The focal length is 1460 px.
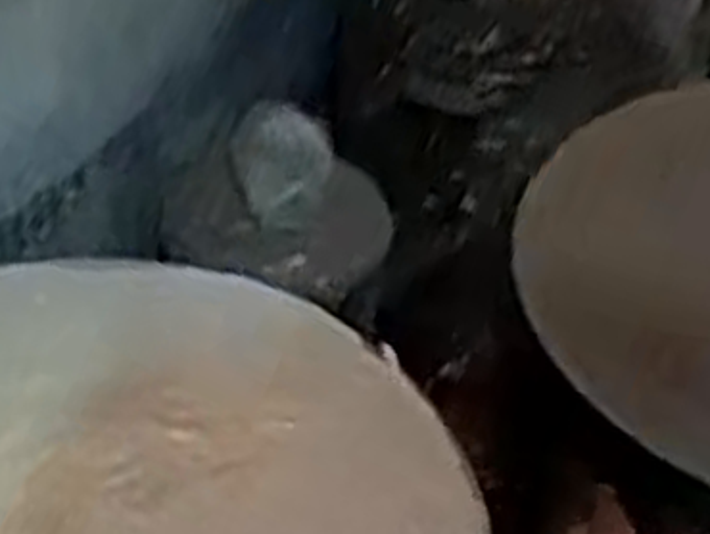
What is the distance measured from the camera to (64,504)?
2.189 feet

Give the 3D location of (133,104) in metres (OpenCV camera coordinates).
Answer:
(-0.271, -0.197, 1.799)

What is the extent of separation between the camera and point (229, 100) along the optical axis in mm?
1912

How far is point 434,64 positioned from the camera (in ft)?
6.362

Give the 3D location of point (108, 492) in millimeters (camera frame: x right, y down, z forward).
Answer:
(-115, 105, 673)

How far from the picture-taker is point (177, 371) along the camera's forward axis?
0.744m

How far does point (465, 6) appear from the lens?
1921 mm

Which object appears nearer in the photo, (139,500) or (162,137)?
(139,500)

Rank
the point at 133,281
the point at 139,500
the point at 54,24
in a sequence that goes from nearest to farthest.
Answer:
the point at 139,500, the point at 133,281, the point at 54,24

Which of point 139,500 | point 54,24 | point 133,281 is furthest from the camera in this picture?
point 54,24

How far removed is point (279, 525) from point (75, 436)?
111mm

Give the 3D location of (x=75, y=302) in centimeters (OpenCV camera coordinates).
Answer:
(-14.9, 1.9, 77.7)

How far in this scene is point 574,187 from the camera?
989 mm

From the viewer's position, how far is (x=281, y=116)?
1739 mm

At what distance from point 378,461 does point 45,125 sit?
1.084m

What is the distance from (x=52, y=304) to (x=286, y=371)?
131 millimetres

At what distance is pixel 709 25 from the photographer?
2.571 meters

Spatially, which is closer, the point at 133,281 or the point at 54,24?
the point at 133,281

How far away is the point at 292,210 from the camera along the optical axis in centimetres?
175.7

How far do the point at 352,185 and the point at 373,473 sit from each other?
1126mm

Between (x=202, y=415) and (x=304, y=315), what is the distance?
9.7 cm

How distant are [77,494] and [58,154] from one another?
1.120 metres
